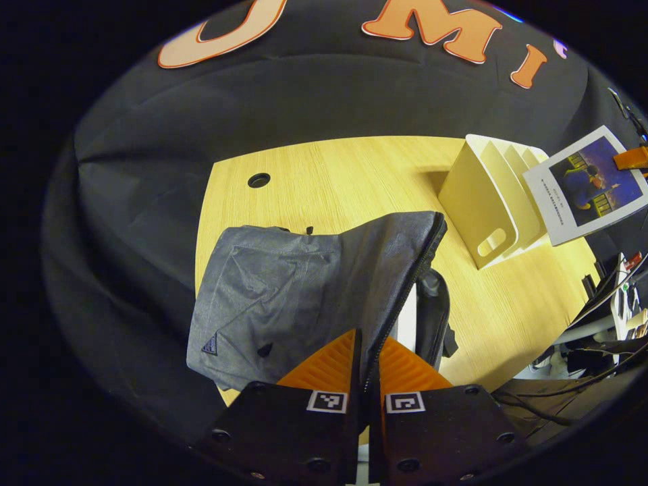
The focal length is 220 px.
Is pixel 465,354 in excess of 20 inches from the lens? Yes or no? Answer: no
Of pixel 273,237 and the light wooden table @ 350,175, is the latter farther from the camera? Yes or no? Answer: yes
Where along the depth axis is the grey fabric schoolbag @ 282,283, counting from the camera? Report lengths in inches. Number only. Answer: 13.4
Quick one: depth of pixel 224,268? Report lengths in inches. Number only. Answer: 13.7
